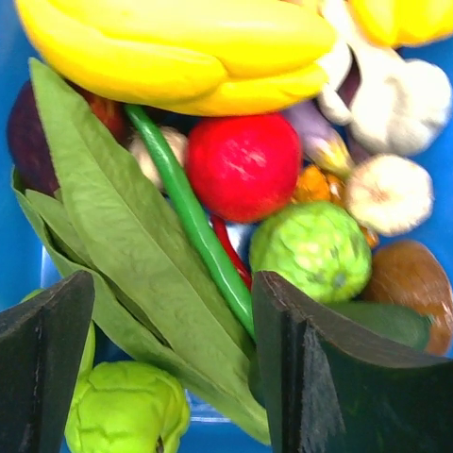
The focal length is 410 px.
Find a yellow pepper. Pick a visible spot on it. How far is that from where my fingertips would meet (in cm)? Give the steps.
Where the fingertips would meet: pixel (171, 278), depth ≈ 14.9 cm
Yellow pepper: pixel (192, 57), depth ≈ 17.6 cm
Ahead = object depth - fingertip depth = 17.6 - 14.9 = 2.7 cm
Right of the fingertips ≈ 0.7 cm
Down from the fingertips ≈ -9.2 cm
Total distance = √(ahead² + right² + down²) = √(2.7² + 0.7² + (-9.2)²) = 9.6 cm
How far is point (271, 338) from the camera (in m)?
0.104
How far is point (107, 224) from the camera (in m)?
0.231
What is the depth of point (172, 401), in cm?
22.1
